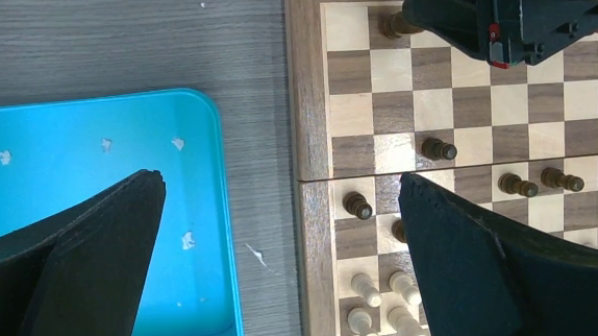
<question>A scan reads the image's pixels row by row starting from the bottom. Which does it reach first, the dark pawn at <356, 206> or the board square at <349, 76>?</question>
<answer>the dark pawn</answer>
<question>Drag the blue tray at <30, 162> horizontally toward the nearest side edge of the frame. Which of its sides is at the back, left or right?</question>
<answer>right</answer>
<question>Which half of the photo would you search to find the part of the blue tray at <30, 162>, right or left?</question>
<answer>left</answer>
<question>If the items were listed from top to bottom as they appear in the image, would the dark pawn come before the board square?</question>
<answer>no</answer>
